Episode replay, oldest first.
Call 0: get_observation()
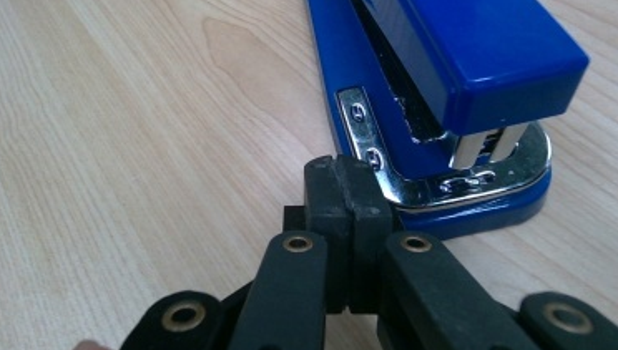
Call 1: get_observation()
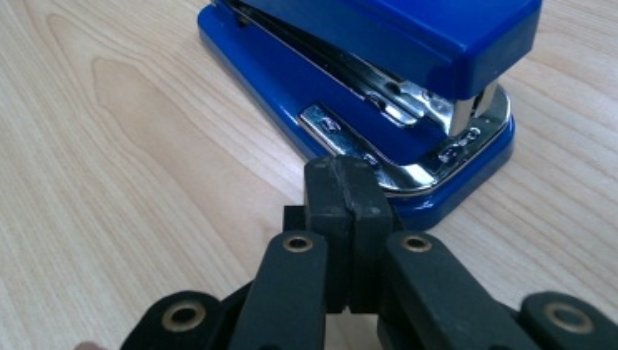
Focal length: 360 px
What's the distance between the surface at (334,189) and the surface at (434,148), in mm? 39 mm
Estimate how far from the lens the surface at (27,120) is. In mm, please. 156 mm
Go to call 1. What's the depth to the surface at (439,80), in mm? 73 mm
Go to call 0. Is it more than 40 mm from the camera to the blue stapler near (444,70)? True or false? True
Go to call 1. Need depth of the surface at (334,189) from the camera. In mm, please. 82 mm
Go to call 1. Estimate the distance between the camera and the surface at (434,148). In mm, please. 105 mm
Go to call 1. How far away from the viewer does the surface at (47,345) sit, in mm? 105 mm
